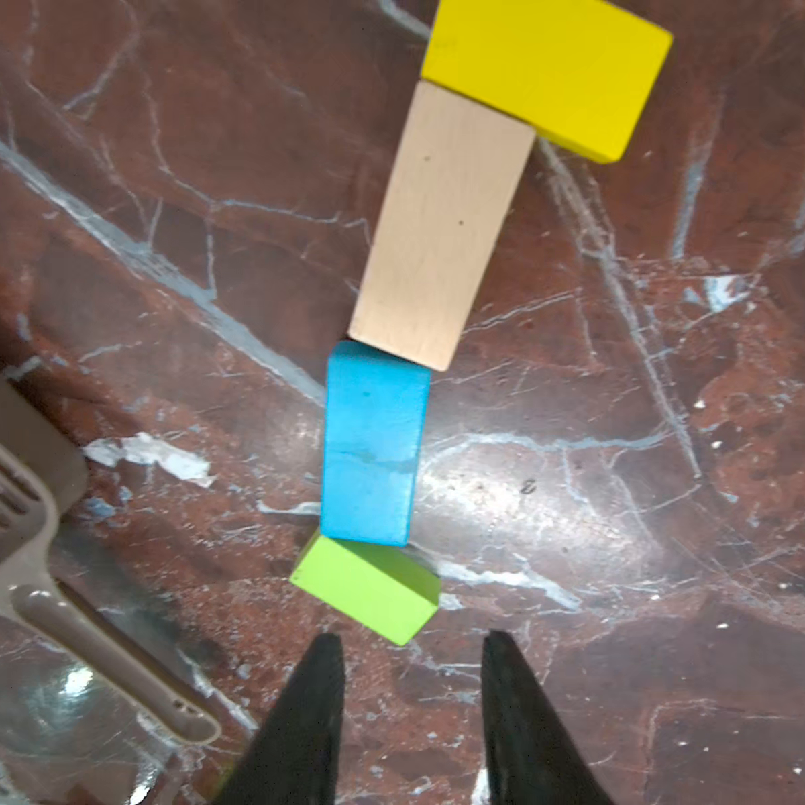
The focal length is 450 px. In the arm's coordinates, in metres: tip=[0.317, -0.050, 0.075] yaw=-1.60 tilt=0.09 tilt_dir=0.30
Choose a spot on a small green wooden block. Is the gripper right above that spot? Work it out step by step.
Small green wooden block: pixel (364, 588)
Going straight down, the gripper lands at: (418, 504)
Gap right in the image ≈ -0.019 m
Gap up in the image ≈ -0.036 m
Image right, in the arm's axes = (cos(yaw), sin(yaw)) = (cos(-1.60), sin(-1.60)) = (-0.029, -1.000)
Image up, in the arm's axes = (-sin(yaw), cos(yaw)) = (1.000, -0.029)
Move = gap right × image right + gap up × image up = -0.019 × (-0.029, -1.000) + (-0.036) × (1.000, -0.029) = (-0.035, 0.020) m
Target = tip + move = (0.317, -0.050) + (-0.035, 0.020) = (0.282, -0.030) m
Distance to move = √((-0.035)² + 0.020²) = 0.040 m
Lined up (within 0.02 m)? 0.040 ≥ 0.02, so no
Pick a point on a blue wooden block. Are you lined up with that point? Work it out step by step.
Blue wooden block: pixel (373, 443)
Going straight down, the gripper lands at: (418, 504)
Gap right in the image ≈ -0.014 m
Gap up in the image ≈ 0.021 m
Image right, in the arm's axes = (cos(yaw), sin(yaw)) = (cos(-1.60), sin(-1.60)) = (-0.029, -1.000)
Image up, in the arm's axes = (-sin(yaw), cos(yaw)) = (1.000, -0.029)
Move = gap right × image right + gap up × image up = -0.014 × (-0.029, -1.000) + 0.021 × (1.000, -0.029) = (0.021, 0.013) m
Target = tip + move = (0.317, -0.050) + (0.021, 0.013) = (0.338, -0.037) m
Distance to move = √(0.021² + 0.013²) = 0.025 m
Lined up (within 0.02 m)? 0.025 ≥ 0.02, so no
